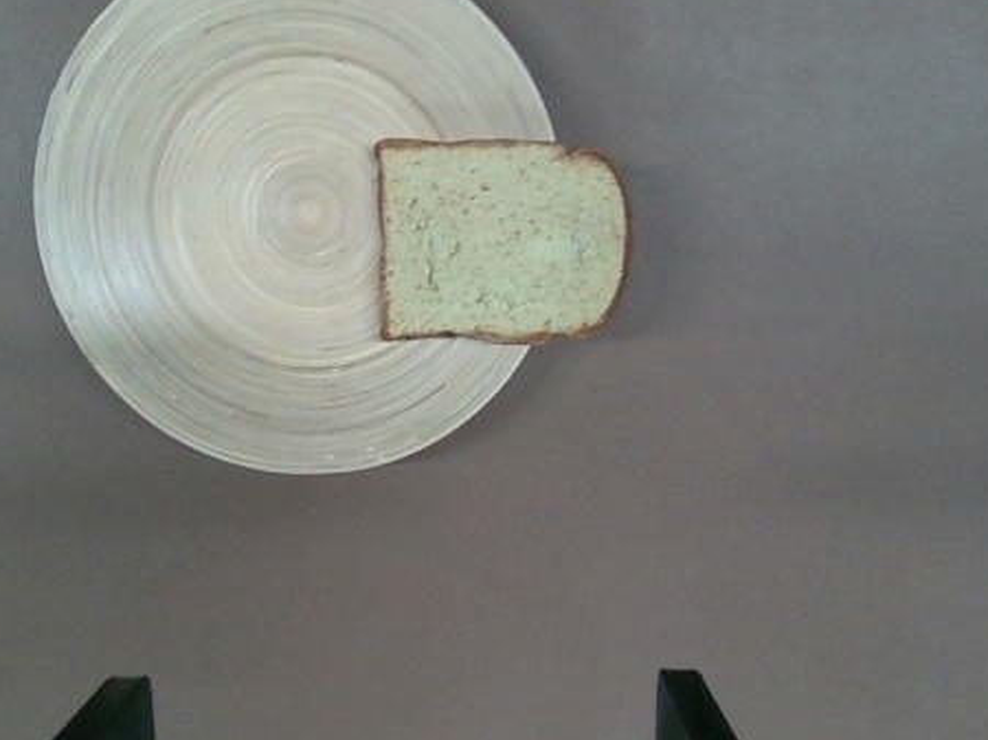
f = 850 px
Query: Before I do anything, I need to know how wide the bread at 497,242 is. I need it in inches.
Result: approx. 5.5 inches
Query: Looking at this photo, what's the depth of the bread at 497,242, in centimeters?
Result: approx. 47.2 centimeters
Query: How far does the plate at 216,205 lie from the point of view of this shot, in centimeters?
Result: approx. 51.0 centimeters
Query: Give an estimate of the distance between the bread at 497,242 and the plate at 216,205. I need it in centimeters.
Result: approx. 17.3 centimeters
